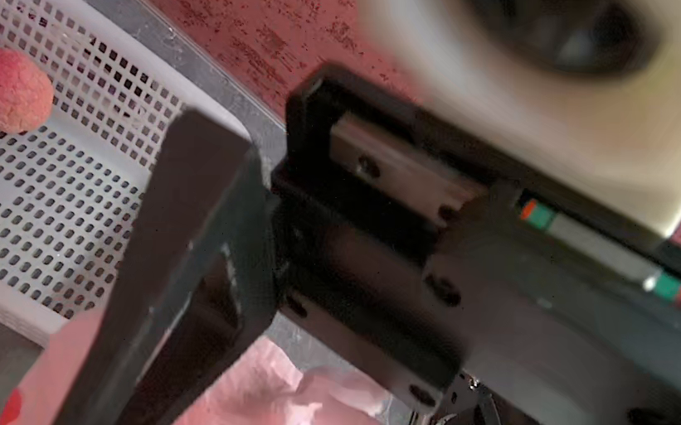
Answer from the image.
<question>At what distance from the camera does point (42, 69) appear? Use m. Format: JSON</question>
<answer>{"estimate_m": 0.517}</answer>
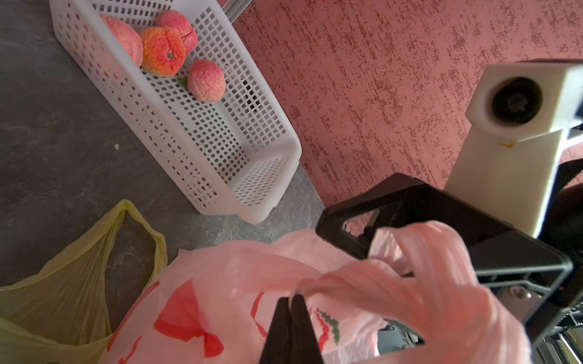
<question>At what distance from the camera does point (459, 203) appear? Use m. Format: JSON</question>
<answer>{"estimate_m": 0.135}</answer>
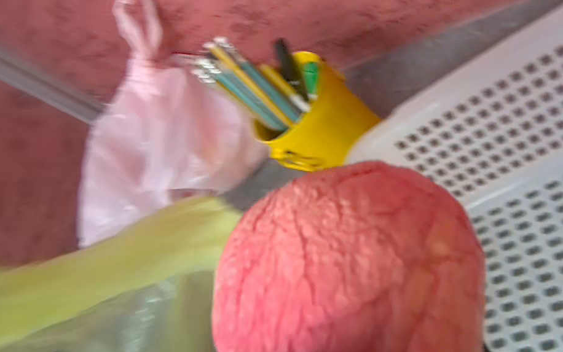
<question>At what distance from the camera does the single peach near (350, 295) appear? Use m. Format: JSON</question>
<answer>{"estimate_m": 0.066}</answer>
